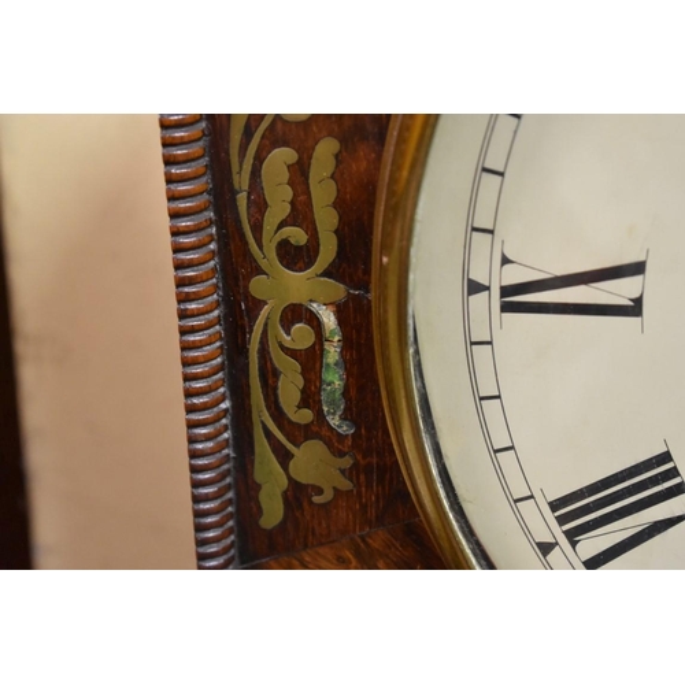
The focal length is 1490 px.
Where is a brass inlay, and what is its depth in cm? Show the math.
Position in the image: (276, 303)
Edge pixels: (280, 521), (284, 114)
Span in the image = √((284 - 280)² + (521 - 114)²) = 407 px
Physical span ≈ 10.9 cm
Depth = focal length × physical span / span in the image = 1490 × 10.9 / 407 = 39.9 cm
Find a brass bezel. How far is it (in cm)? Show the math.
Position in the image: (396, 329)
Edge pixels: (392, 119), (454, 567)
Span in the image = √((454 - 392)² + (567 - 119)²) = 452 px
Physical span ≈ 11.3 cm
Depth = focal length × physical span / span in the image = 1490 × 11.3 / 452 = 37.2 cm
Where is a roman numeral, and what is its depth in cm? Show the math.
Position in the image: (573, 282)
Edge pixels: (500, 295), (643, 289)
Span in the image = √((643 - 500)² + (295 - 289)²) = 143 px
Physical span ≈ 3.7 cm
Depth = focal length × physical span / span in the image = 1490 × 3.7 / 143 = 38.6 cm
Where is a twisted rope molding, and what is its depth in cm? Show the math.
Position in the image: (200, 336)
Edge pixels: (184, 114), (217, 566)
Span in the image = √((217 - 184)² + (566 - 114)²) = 453 px
Physical span ≈ 12.3 cm
Depth = focal length × physical span / span in the image = 1490 × 12.3 / 453 = 40.5 cm
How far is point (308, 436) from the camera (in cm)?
41.0
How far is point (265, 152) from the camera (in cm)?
38.6
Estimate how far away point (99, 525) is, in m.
0.457
